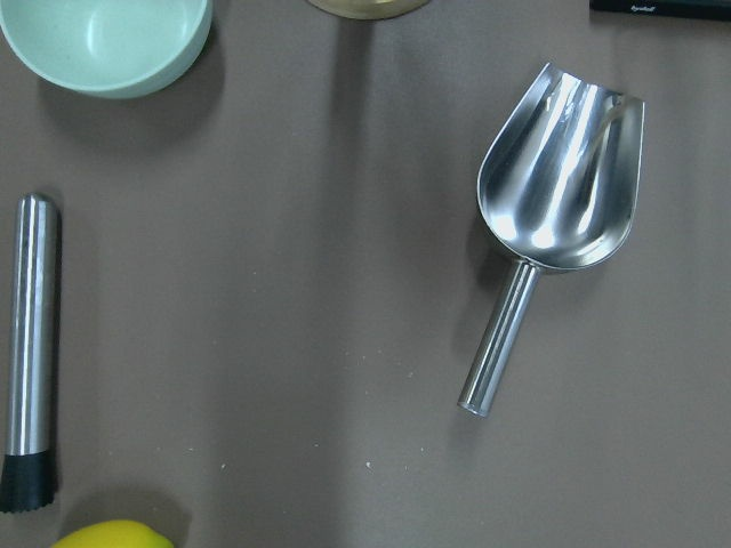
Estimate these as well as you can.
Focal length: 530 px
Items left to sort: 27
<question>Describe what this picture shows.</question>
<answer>A shiny metal scoop and a metal rod with a dark end lie on a grey-brown surface, with a pale green bowl, a yellow object and other items partly in view at the edges.</answer>
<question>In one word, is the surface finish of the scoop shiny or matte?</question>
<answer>Shiny</answer>
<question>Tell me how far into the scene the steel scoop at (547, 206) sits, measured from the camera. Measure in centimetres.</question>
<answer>approx. 33.7 cm</answer>
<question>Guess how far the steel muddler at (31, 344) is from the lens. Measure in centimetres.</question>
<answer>approx. 35.1 cm</answer>
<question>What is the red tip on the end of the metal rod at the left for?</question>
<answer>The tip is black, not red.</answer>
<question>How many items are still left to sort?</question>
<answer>27 items</answer>
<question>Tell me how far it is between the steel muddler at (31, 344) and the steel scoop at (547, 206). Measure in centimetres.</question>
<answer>approx. 35.2 cm</answer>
